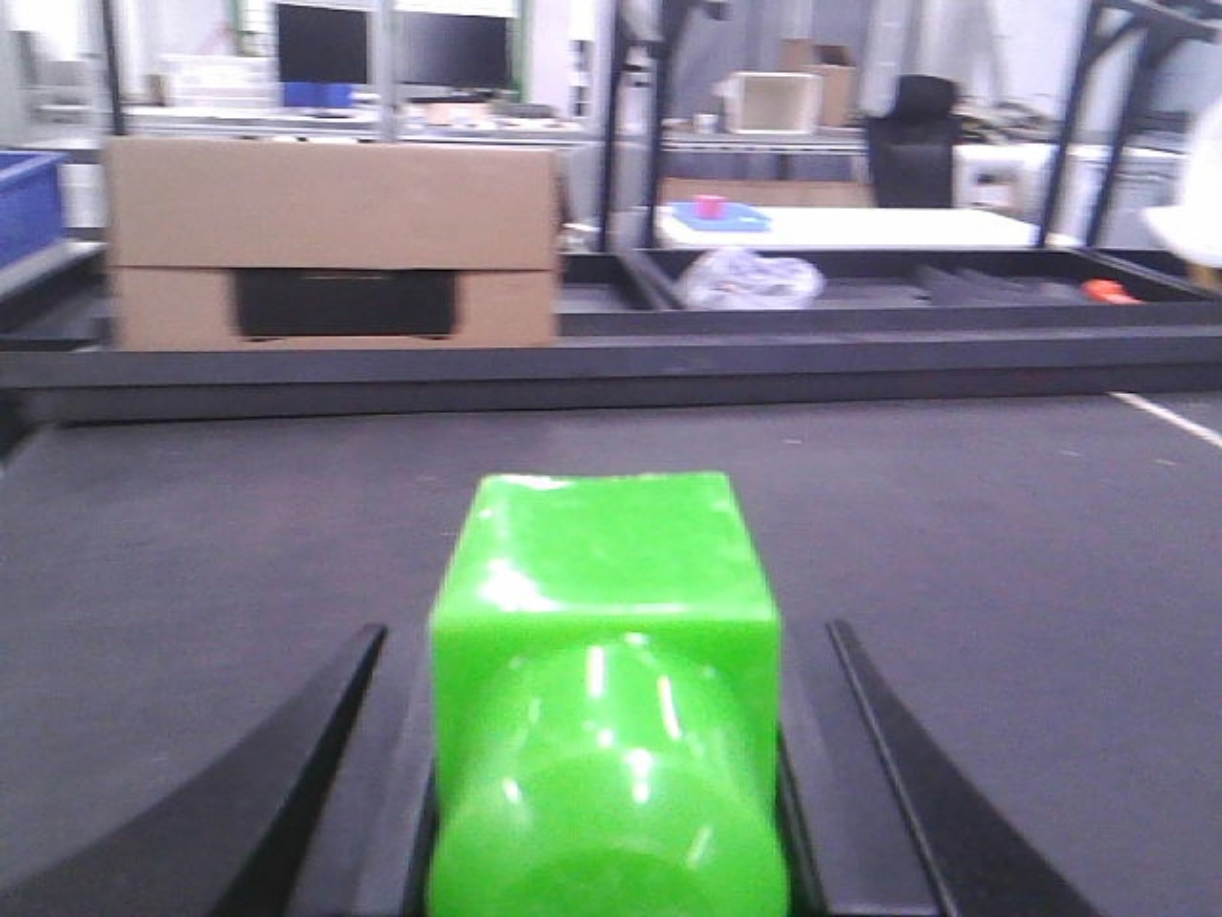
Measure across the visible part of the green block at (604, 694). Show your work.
Actual size ≈ 3.4 cm
Edge pixels: (434, 694), (778, 694)
Size in the image = 778 - 434 = 344 px
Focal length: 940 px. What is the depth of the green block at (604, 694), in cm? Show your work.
Distance from the camera = focal length * actual size / size in the image = 940 * 3.4 / 344 = 9.3 cm
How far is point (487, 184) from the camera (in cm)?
97.9
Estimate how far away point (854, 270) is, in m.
2.097
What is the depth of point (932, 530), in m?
0.852
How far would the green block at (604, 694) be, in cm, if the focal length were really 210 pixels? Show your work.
Distance from the camera = focal length * actual size / size in the image = 210 * 3.4 / 344 = 2.1 cm
